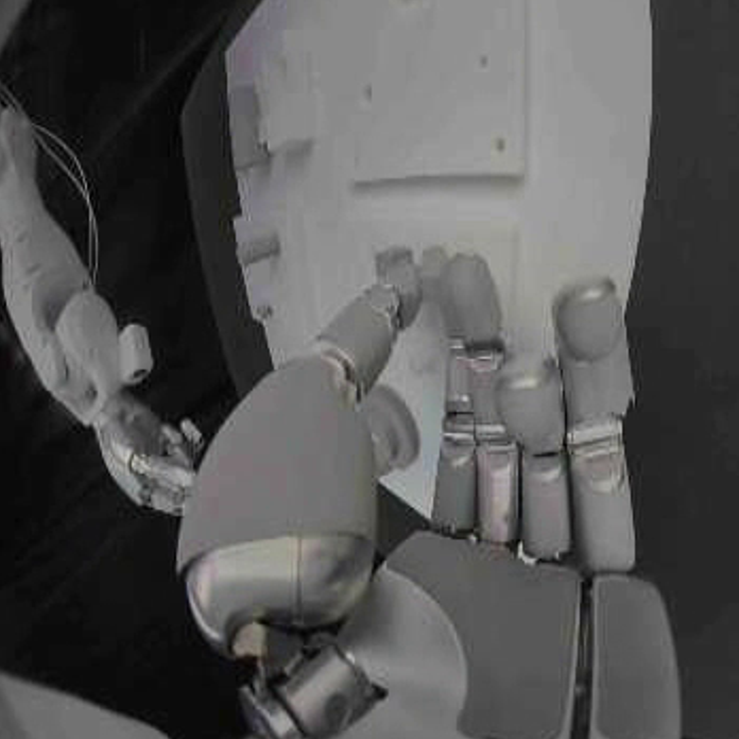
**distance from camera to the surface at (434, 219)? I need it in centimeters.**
13.4 cm

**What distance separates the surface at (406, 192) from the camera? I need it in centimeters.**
14.9 cm

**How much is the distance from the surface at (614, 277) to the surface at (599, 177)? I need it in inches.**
1.4 in

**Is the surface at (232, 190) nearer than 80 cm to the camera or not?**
yes

